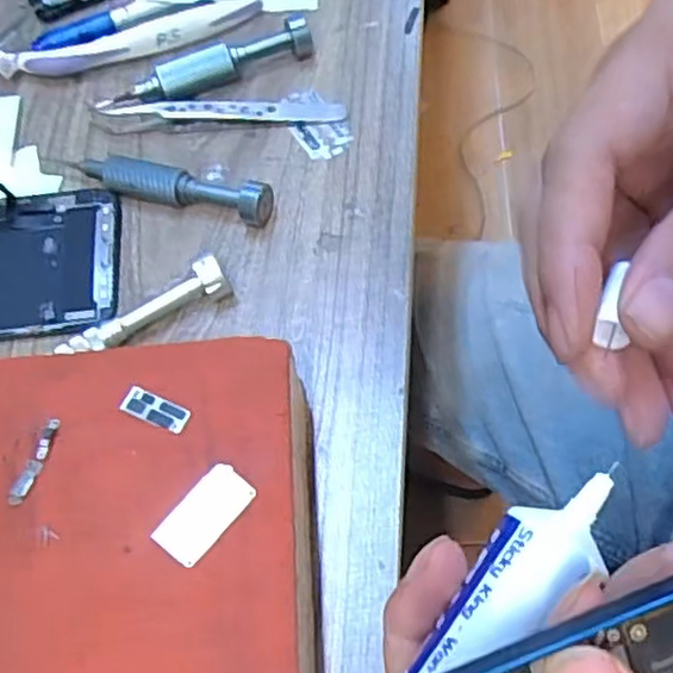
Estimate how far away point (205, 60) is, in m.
0.347
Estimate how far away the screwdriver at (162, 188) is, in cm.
33.0
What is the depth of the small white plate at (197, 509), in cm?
23.6
